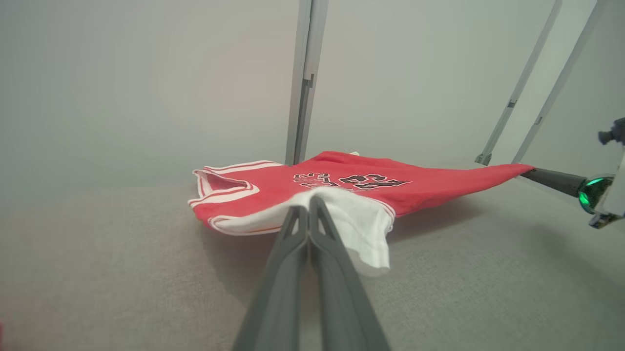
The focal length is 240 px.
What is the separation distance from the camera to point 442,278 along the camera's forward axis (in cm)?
25.5

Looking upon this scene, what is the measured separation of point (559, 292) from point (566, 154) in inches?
43.06

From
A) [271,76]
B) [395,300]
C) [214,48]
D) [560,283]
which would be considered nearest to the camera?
[395,300]

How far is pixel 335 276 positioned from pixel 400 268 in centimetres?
21.6

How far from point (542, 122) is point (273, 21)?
1.09 m

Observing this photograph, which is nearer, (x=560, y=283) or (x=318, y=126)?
(x=560, y=283)

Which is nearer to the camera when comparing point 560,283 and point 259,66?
point 560,283

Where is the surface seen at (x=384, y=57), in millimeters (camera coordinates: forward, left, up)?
(670, -202, 369)

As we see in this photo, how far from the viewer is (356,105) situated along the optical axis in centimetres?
71.4

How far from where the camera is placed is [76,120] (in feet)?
1.47

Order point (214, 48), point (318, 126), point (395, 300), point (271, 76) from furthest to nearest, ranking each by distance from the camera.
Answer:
point (318, 126) > point (271, 76) > point (214, 48) > point (395, 300)

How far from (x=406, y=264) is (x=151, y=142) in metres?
0.57

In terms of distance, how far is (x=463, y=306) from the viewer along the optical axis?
22.8 centimetres

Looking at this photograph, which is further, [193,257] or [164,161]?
[164,161]

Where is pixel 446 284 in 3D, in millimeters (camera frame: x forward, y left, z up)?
(247, -139, -102)

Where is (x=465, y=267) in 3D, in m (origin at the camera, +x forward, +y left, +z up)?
(0.273, -0.177, -0.093)

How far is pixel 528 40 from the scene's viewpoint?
0.83 meters

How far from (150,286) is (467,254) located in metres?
0.34

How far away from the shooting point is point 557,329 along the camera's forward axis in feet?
0.74

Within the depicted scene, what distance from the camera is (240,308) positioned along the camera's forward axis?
191 millimetres

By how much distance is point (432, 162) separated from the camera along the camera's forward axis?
95.6 cm

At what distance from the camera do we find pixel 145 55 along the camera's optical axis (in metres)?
0.45

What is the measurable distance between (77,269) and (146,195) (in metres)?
0.13
